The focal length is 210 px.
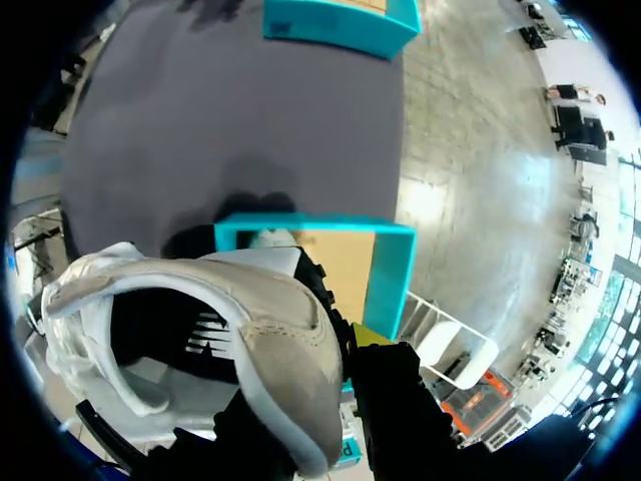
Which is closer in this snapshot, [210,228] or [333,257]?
[210,228]

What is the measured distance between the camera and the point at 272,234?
0.338 meters

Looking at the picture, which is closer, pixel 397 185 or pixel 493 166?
pixel 397 185

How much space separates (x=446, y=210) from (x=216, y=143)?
1.602 meters

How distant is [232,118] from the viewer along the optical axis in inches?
12.46

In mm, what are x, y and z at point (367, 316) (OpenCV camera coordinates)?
(79, 169, 491)

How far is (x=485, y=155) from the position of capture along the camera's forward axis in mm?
1467

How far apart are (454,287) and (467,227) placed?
22.61 inches

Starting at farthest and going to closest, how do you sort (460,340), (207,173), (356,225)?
(460,340) > (207,173) > (356,225)

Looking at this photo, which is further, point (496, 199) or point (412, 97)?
point (496, 199)

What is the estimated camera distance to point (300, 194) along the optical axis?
0.398 m

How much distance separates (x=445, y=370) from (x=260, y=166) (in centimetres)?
322.3

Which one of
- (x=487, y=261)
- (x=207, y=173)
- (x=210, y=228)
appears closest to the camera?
(x=207, y=173)

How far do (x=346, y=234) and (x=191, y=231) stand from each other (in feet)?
1.055

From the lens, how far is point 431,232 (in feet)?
4.895

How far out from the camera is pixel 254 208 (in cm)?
38.1

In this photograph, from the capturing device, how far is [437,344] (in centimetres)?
124.5

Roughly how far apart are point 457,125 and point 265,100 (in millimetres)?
1659

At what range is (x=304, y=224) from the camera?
0.275 meters

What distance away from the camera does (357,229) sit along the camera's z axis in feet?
0.973

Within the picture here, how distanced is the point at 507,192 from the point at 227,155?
2539mm

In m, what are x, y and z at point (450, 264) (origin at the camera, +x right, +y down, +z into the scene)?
(1.013, 0.154, 1.652)

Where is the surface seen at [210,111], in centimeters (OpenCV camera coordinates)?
(-24.1, -26.3, 29.7)
